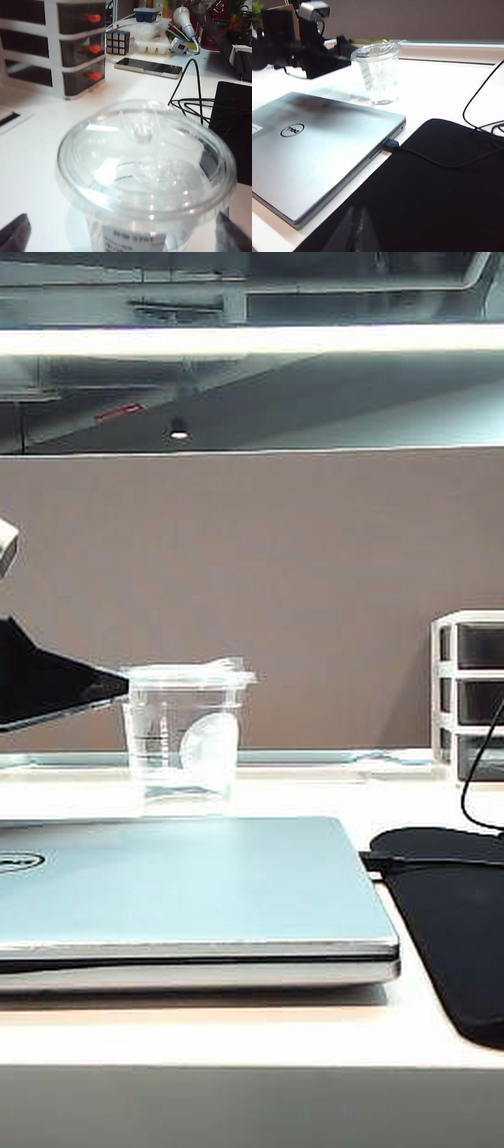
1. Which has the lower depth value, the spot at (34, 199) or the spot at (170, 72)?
spot at (34, 199)
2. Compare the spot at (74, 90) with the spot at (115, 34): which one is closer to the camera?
spot at (74, 90)
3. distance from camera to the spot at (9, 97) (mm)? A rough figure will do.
419
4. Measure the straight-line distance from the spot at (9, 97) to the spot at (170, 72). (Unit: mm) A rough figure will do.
343
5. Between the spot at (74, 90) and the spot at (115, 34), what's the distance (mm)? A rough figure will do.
333
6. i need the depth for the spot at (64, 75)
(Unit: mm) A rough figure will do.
403
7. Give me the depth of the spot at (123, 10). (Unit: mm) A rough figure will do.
881
